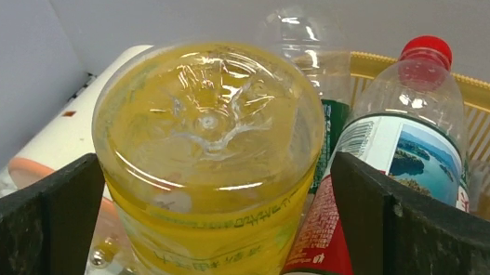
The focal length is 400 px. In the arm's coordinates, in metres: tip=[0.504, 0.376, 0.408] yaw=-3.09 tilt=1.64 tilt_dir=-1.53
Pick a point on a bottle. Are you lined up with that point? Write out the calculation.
Bottle: pixel (207, 131)
Where the gripper would land if lowered straight down: (216, 160)
Gap right in the image ≈ 0.002 m
Gap up in the image ≈ -0.012 m (as if seen from straight overhead; perspective puts the point's pixel above the landing spot)
Image right, in the arm's axes = (cos(yaw), sin(yaw)) = (cos(-3.09), sin(-3.09)) = (-0.999, -0.052)
Image up, in the arm's axes = (-sin(yaw), cos(yaw)) = (0.052, -0.999)
Move = gap right × image right + gap up × image up = 0.002 × (-0.999, -0.052) + (-0.012) × (0.052, -0.999) = (-0.003, 0.012) m
Target = tip + move = (0.504, 0.376) + (-0.003, 0.012) = (0.501, 0.388) m
Distance to move = √((-0.003)² + 0.012²) = 0.012 m
Lined up (within 0.02 m)? 0.012 < 0.02, so yes
